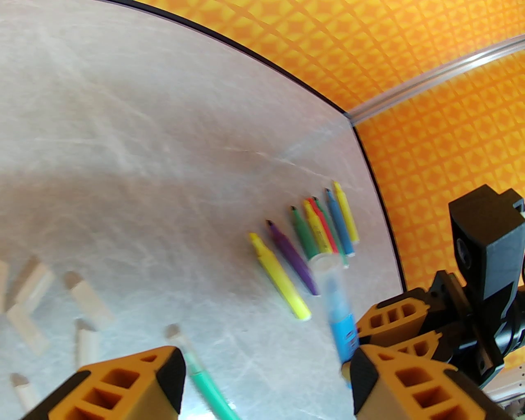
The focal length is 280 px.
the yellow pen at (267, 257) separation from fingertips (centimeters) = 20.4
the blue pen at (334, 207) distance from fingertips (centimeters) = 38.9
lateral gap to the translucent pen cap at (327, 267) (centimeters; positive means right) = +3.7
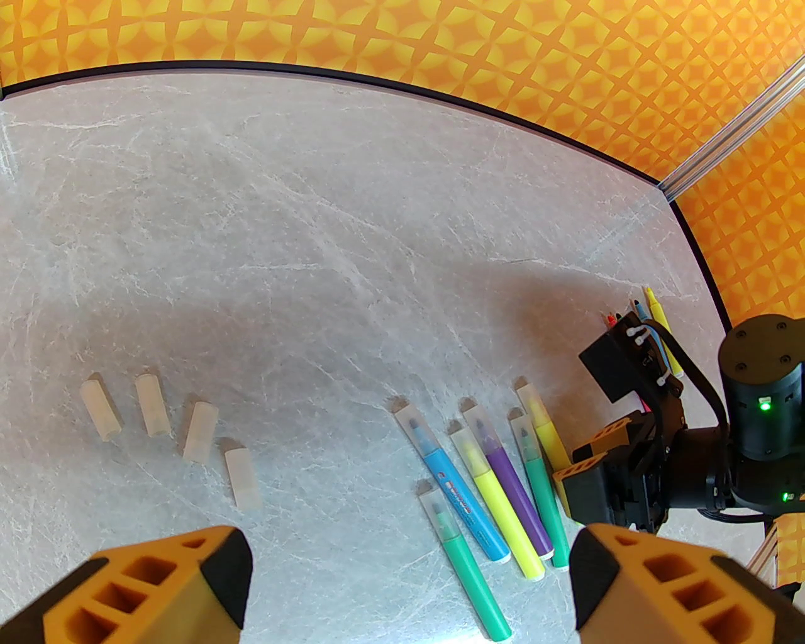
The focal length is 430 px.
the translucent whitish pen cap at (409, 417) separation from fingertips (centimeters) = 19.4
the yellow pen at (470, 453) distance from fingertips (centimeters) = 20.6
